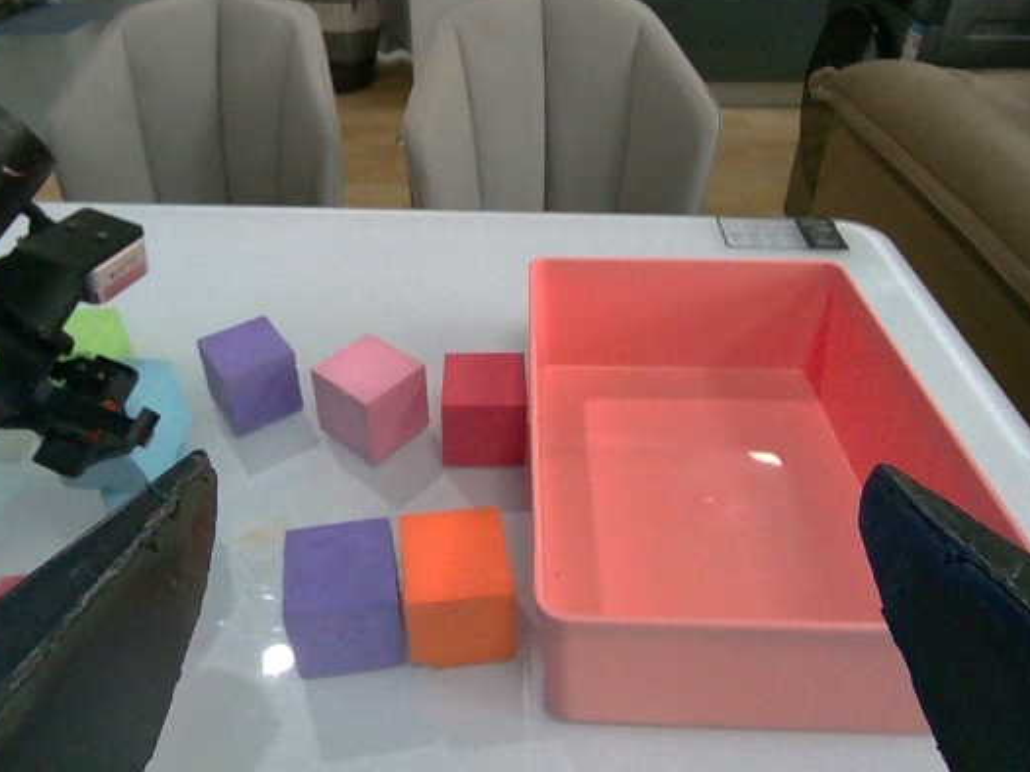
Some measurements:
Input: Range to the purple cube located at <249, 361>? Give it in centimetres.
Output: About 59.2 centimetres.
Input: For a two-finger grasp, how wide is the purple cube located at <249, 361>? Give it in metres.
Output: About 0.070 metres.
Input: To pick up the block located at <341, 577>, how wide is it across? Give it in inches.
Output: About 2.4 inches.
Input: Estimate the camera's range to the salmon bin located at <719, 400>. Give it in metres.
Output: About 0.635 metres.
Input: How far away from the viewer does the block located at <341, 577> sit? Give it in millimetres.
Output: About 425 millimetres.
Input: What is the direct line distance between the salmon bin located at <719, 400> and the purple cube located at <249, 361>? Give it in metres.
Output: About 0.374 metres.
